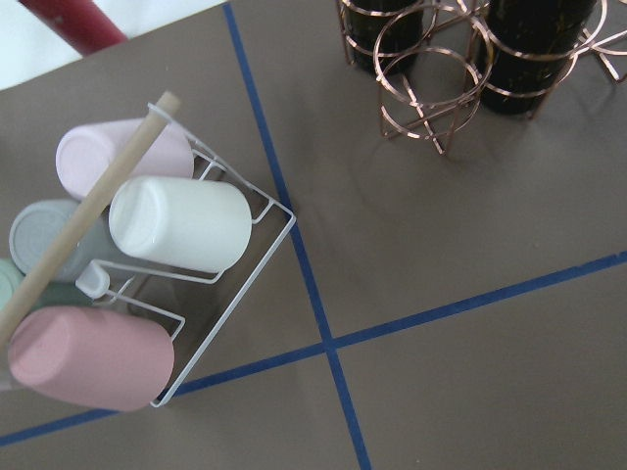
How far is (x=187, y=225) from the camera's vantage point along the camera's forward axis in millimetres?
319

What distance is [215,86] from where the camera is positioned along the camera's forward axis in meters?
0.496

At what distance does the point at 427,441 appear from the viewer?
0.398m

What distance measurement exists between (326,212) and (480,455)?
0.255 m

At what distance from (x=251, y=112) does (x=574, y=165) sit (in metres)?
0.320

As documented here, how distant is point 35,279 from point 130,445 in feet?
0.738

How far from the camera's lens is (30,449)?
45.5cm

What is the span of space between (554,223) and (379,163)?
169 millimetres

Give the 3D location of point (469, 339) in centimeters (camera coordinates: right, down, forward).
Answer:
(13.9, 9.1, 40.7)

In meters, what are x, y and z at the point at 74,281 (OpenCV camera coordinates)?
(-0.169, 0.031, 0.323)

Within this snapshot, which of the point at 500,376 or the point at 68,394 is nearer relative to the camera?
the point at 68,394

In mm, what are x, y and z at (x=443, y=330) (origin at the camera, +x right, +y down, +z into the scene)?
(117, 84, 412)

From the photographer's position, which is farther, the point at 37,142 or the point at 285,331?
the point at 37,142

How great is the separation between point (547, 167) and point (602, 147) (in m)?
0.053

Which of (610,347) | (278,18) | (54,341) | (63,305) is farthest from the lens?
(278,18)

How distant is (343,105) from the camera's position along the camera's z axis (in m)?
0.467

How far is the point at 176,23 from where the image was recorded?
520mm

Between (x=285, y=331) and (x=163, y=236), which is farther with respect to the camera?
(x=285, y=331)

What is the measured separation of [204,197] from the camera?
333 millimetres

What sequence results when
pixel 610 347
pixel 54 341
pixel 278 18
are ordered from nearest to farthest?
pixel 54 341 → pixel 610 347 → pixel 278 18

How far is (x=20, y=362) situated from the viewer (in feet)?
0.978

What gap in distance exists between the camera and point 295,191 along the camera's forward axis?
1.507ft

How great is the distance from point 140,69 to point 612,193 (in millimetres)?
501
